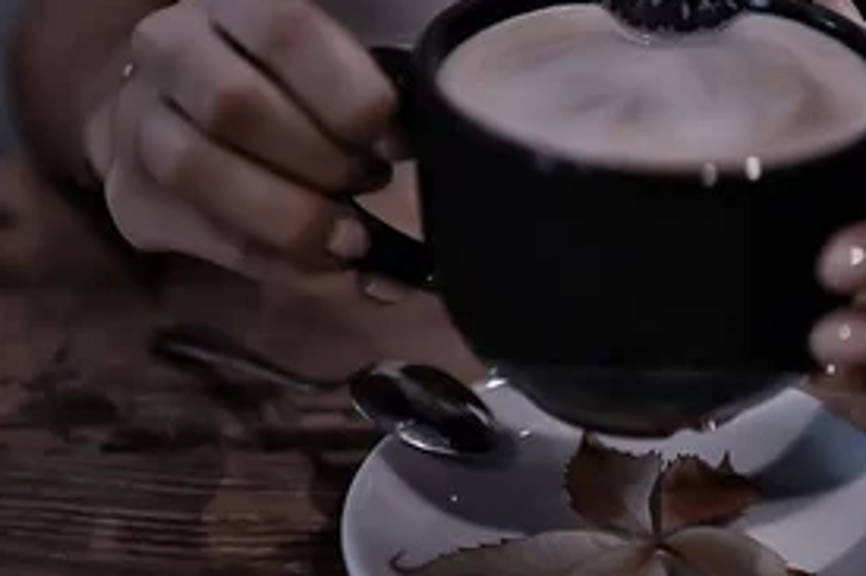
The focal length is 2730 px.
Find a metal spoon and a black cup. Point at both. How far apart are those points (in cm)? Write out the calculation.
Metal spoon: pixel (370, 395), depth ≈ 71.9 cm
Black cup: pixel (625, 237), depth ≈ 57.7 cm
Difference in the image plane ≈ 7.9 cm
Depth difference = 71.9 - 57.7 = 14.2 cm
Distance = √(difference in the image plane² + depth difference²) = √(7.9² + 14.2²) = 16.2 cm
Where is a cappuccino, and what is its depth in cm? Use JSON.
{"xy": [662, 89], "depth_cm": 63.4}
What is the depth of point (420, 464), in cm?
69.4
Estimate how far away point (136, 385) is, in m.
0.759
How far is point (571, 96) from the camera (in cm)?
62.6
